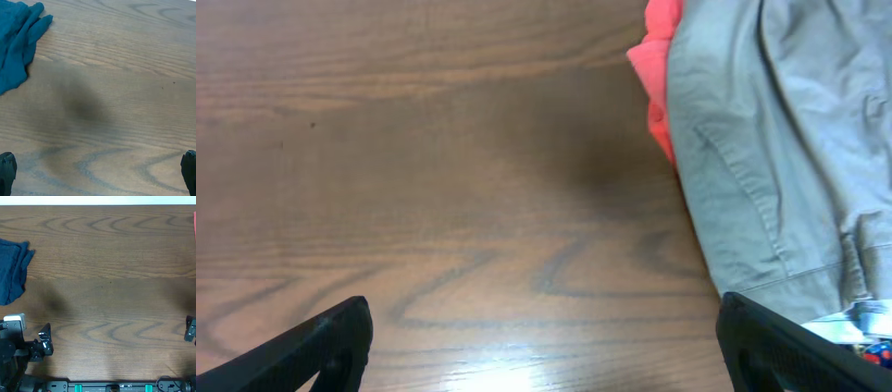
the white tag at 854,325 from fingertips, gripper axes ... Right: 24.8 cm, down: 13.8 cm, forward: 13.9 cm.
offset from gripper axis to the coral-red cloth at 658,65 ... Right: 11.2 cm, up: 4.3 cm.
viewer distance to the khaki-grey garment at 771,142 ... 30.5 cm.
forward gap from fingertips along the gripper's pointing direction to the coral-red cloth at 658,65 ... 29.1 cm.
